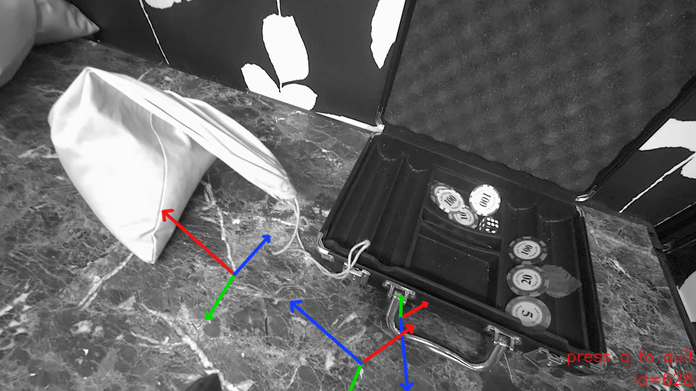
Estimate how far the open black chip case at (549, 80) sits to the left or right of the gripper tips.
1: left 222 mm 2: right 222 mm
2
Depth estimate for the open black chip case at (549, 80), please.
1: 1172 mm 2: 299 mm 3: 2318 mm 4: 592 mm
2
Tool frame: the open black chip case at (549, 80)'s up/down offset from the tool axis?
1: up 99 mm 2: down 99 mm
1
